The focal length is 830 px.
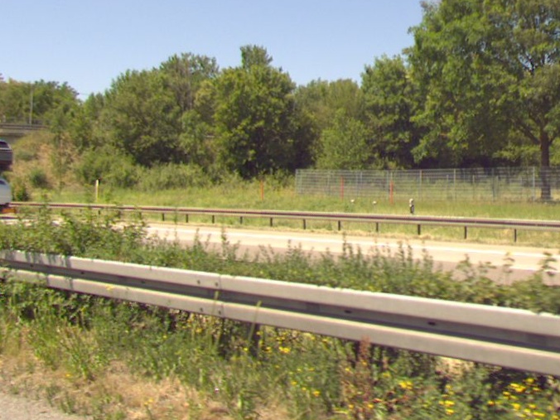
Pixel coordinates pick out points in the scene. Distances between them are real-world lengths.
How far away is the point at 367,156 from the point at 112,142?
82.7 ft

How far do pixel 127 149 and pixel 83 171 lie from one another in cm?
495

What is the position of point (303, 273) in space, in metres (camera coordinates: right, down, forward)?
(0.46, 1.10, 14.98)

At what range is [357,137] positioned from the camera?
2653 inches

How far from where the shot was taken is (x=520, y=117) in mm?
45554

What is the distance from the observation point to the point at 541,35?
35.8 metres

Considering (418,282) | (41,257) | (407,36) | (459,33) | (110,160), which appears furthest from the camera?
(110,160)

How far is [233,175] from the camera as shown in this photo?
257ft

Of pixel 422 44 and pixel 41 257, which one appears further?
pixel 422 44

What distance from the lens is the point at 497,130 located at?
47.3 m

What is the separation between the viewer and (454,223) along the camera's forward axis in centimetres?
2691

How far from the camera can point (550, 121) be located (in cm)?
4052

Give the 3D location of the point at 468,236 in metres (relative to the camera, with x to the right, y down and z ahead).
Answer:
(6.90, 0.95, 29.52)

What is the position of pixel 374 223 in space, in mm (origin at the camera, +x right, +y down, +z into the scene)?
(3480, 463, 29644)

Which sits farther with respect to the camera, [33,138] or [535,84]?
[33,138]

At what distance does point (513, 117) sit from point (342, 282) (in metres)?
37.7

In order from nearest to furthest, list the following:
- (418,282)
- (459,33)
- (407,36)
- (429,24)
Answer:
1. (418,282)
2. (459,33)
3. (407,36)
4. (429,24)

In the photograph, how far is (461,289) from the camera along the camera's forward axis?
12.4m

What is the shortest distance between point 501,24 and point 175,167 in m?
43.2

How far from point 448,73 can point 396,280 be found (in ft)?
94.8

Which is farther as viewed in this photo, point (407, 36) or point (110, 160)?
point (110, 160)

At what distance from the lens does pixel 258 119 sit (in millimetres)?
79109

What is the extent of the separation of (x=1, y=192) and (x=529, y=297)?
111ft
